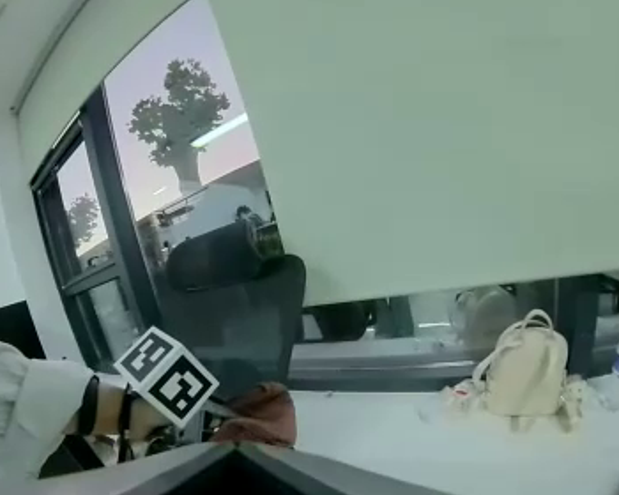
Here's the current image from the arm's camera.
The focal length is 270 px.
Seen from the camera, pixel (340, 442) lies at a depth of 63.9 centimeters.
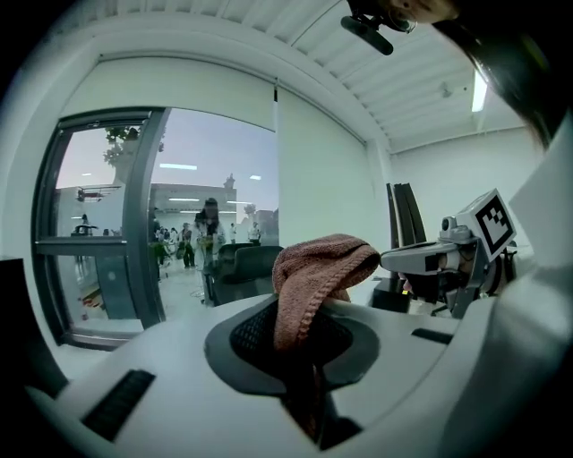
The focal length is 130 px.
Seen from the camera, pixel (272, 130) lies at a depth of 96.4 centimeters.
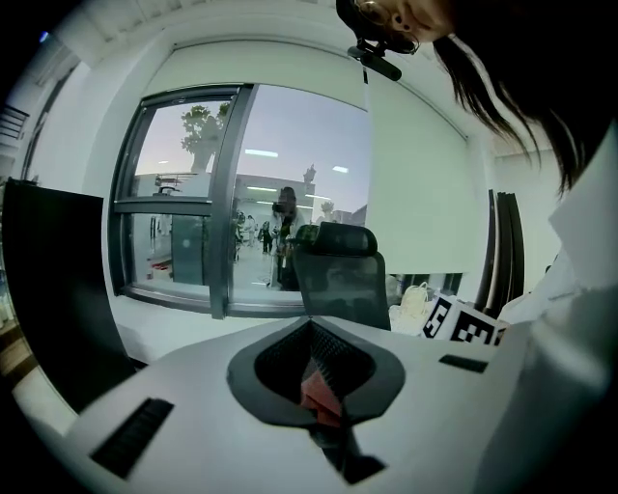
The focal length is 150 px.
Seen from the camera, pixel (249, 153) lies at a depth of 78.0 centimeters.
